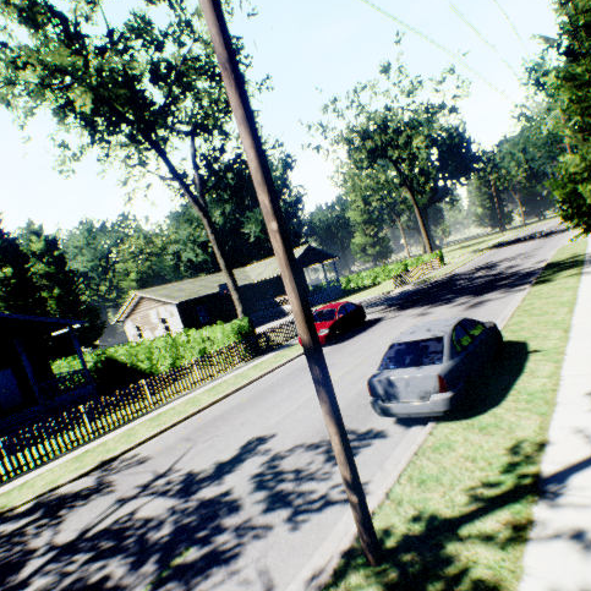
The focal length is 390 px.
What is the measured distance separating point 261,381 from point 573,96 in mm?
20013

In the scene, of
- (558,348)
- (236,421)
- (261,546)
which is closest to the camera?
(261,546)

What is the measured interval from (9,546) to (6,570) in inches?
43.8

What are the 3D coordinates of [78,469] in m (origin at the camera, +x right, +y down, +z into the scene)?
(-6.13, 4.98, 11.01)

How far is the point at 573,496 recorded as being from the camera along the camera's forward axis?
4402 mm

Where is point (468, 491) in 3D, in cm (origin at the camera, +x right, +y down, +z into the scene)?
(237, 269, 506)

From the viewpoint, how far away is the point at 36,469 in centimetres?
1229

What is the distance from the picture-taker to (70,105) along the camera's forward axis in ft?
65.3

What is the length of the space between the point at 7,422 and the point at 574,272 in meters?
28.0

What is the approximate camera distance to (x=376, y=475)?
20.8 ft

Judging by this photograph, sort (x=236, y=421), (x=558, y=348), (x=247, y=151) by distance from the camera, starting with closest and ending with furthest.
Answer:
(x=247, y=151), (x=558, y=348), (x=236, y=421)

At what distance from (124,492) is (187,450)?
71.5 inches

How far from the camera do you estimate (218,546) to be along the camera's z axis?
5.70 metres

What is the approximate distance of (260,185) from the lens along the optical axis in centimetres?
411

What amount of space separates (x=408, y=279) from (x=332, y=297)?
10.3m

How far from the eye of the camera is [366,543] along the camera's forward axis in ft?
14.0

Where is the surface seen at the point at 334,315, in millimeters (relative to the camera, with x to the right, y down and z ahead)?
(1998, 1065, 19520)

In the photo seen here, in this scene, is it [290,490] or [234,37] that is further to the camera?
[234,37]

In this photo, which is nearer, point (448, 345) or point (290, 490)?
point (290, 490)

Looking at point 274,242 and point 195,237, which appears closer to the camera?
point 274,242

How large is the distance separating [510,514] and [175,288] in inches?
1547

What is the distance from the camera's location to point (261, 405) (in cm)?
1223

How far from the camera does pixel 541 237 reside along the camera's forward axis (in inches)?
1800
